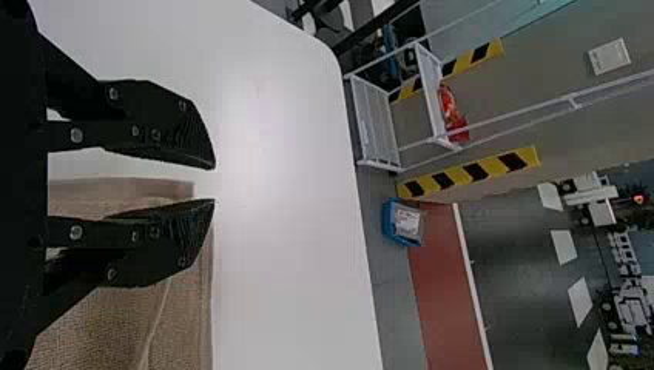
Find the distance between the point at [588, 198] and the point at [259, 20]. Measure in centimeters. around 890.3 cm
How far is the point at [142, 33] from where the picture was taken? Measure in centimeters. around 29.7 cm
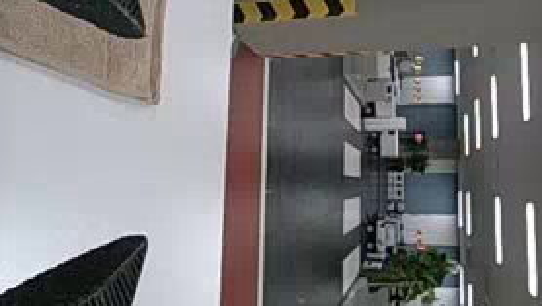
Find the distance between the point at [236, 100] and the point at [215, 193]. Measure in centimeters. around 219.7 cm
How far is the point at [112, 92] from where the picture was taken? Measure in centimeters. around 44.0 cm
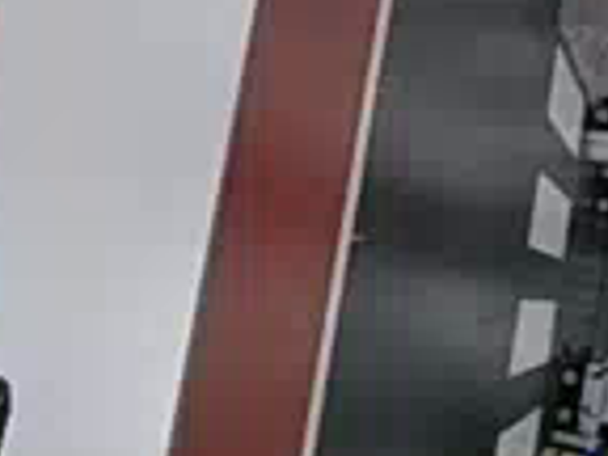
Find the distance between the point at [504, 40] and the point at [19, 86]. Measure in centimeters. around 478.3 cm
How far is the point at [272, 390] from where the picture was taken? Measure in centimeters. around 277.8 cm
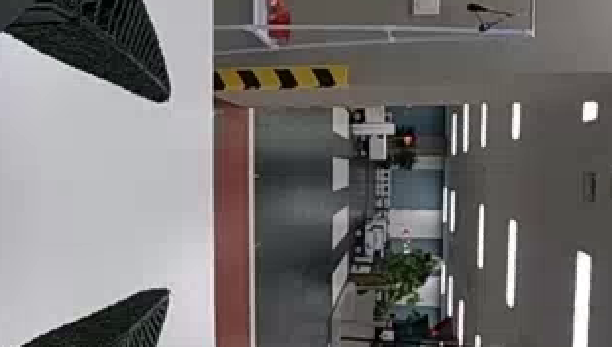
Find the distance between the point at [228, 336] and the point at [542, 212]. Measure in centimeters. around 388.0 cm
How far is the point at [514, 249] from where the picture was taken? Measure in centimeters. around 578.7 cm
